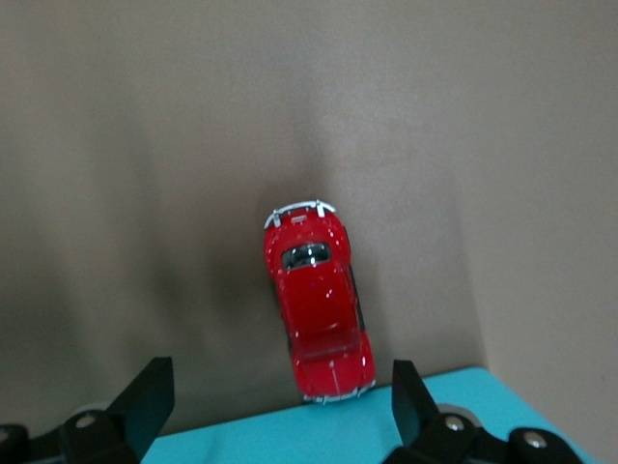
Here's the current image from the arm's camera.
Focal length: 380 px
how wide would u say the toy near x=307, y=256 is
1.5 inches

